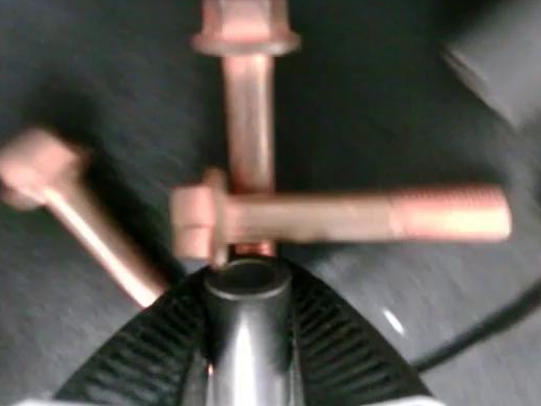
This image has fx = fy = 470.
1. Is the lengthwise bolt near [248, 102] less than 70 millimetres out from the lens? (yes/no)
no
2. How far off is the sleeve near [243, 341] from whoever took this picture (millimetres)? Tell me briefly.
About 109 millimetres.
3. How far from the camera would you say the slanted bolt near [82, 212] is (millimetres)? Tell me briefly.
It's roughly 132 millimetres from the lens.
4. Distance, the lengthwise bolt near [248, 102] to the slanted bolt near [82, 212] (millimetres)? Tell me briefly.
Roughly 57 millimetres.
5. What distance is the crosswise bolt near [351, 216] from the camera at (millimetres)? Tell me briefly.
I'd estimate 126 millimetres.
6. Which is further into the scene, the surface at [35, 396] or the surface at [468, 95]? Tell me briefly.
The surface at [35, 396] is deeper.
